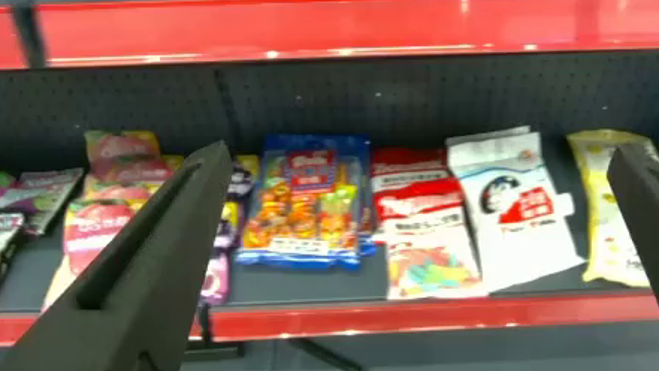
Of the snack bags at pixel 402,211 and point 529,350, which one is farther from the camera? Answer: Point 529,350 is the more distant one.
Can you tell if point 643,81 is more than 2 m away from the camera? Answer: No.
